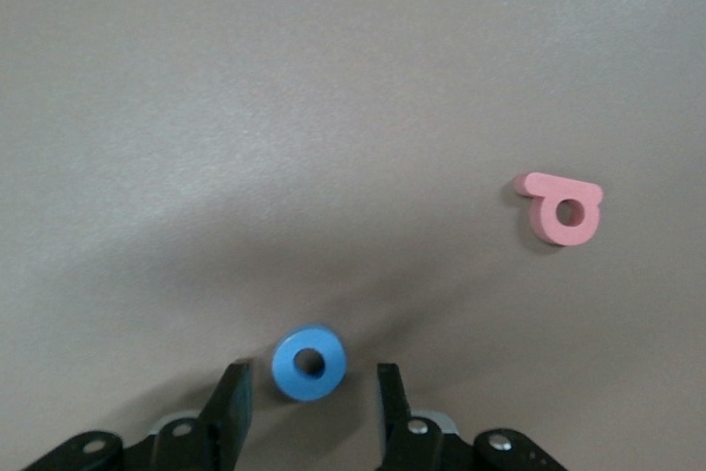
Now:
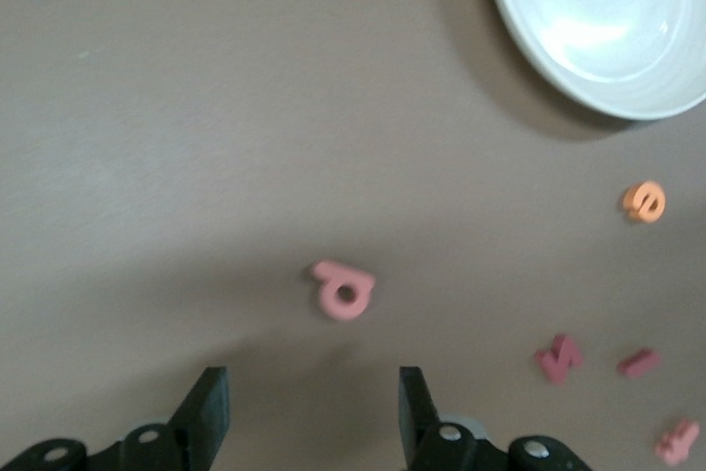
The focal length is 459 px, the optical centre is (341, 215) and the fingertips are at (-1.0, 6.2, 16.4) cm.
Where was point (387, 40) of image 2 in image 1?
out of view
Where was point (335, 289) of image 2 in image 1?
[552, 207]
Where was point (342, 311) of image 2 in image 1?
[567, 234]
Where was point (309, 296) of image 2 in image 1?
[519, 220]
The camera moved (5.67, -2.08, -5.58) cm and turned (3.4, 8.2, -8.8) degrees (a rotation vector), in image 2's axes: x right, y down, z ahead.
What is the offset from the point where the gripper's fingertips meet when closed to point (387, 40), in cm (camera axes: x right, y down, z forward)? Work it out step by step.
In image 1: out of view, so can't triangulate
Depth: about 25.3 cm
Right of the camera = (x - centre x) * depth / focal length = (387 - 341) * 25.3 / 459 = 2.5 cm
Down from the camera = (y - centre y) * depth / focal length = (40 - 215) * 25.3 / 459 = -9.6 cm
From the fingertips = (right, down, depth) - fingertips = (2.5, -9.6, 25.3) - (-1.0, 6.2, 16.4) = (3.5, -15.8, 8.9) cm
Between the fingers? no
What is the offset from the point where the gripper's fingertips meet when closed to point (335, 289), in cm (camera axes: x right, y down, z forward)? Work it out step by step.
In image 1: (552, 207)
Lens distortion: small
Without the rotation = (552, 207) rotated by (-3.4, -8.2, 8.8) degrees = (474, 260)
Disparity in x = 474 - 335 = 139 px
Pixels from centre = 474 - 341 = 133 px
Depth = (focal length * move right - pixels from centre * move ahead) / disparity = (459 * 5.67 - 133 * (-5.58)) / 139 = (2602.53 - (-742.14)) / 139 = 3344.67 / 139 = 24.1 cm
Right of the camera = (x - centre x) * depth / focal length = (335 - 341) * 24.1 / 459 = -0.3 cm
Down from the camera = (y - centre y) * depth / focal length = (289 - 215) * 24.1 / 459 = 3.9 cm
From the fingertips = (right, down, depth) - fingertips = (-0.3, 3.9, 24.1) - (-1.0, 6.2, 16.4) = (0.7, -2.3, 7.7) cm
Between the fingers? no
